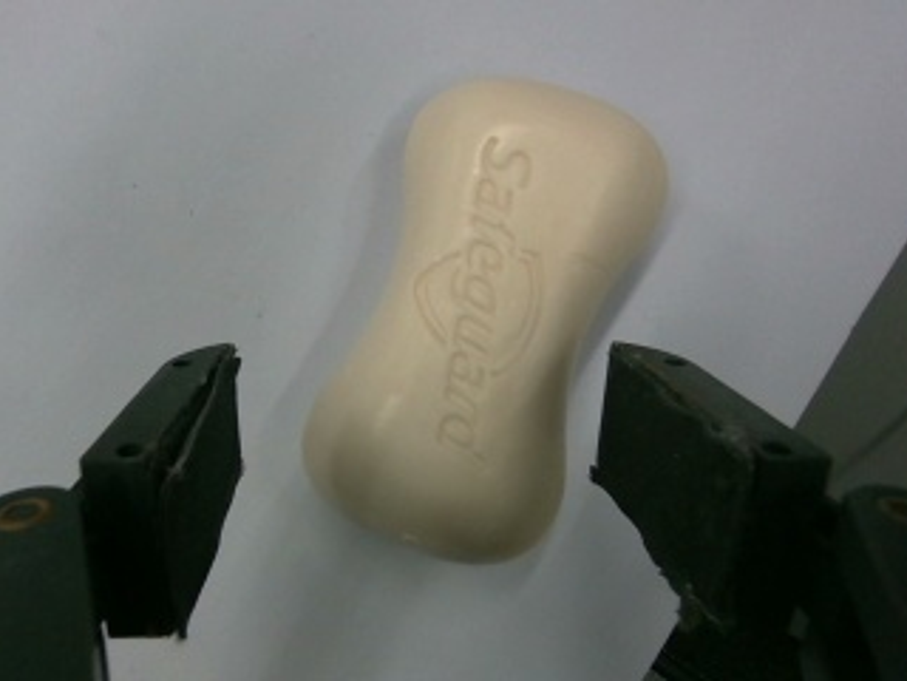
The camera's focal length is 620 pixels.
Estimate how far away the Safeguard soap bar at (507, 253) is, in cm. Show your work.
Physical span ≈ 9.6 cm
Edges: (406, 538), (566, 89)
Span in pixels = sqrt((566 - 406)^2 + (538 - 89)^2) = 477 px
Depth = focal length * physical span / span in pixels = 620 * 9.6 / 477 = 12.5 cm
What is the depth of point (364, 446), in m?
0.122
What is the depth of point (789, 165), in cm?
14.5
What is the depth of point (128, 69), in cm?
17.3
